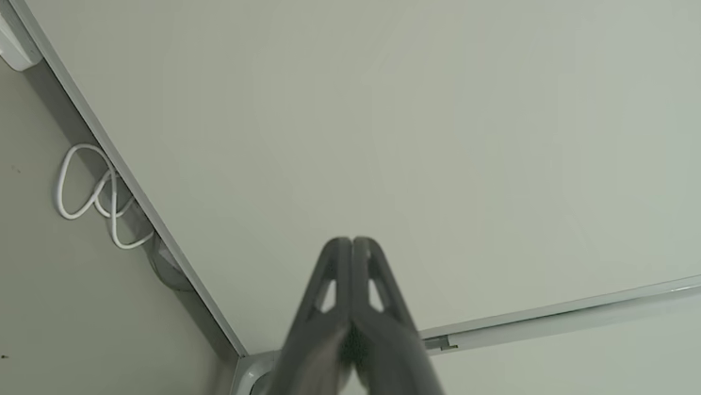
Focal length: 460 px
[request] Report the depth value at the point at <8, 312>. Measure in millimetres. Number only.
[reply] 581
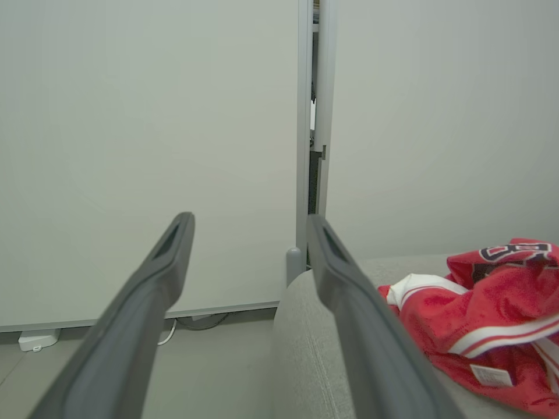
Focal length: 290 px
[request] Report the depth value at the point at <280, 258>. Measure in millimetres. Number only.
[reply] 758
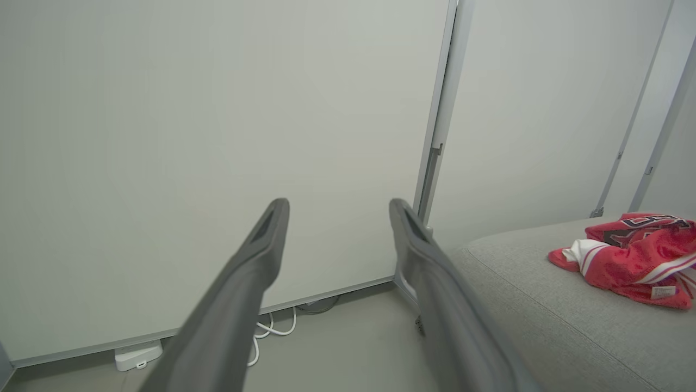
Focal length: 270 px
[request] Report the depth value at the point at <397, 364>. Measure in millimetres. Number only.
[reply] 657
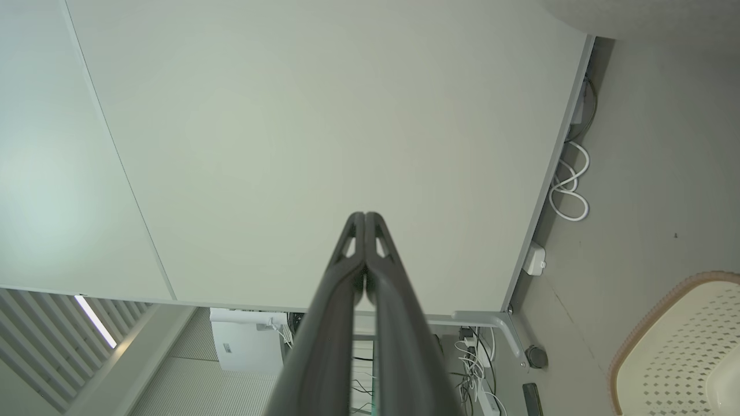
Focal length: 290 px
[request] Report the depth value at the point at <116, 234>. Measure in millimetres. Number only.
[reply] 895
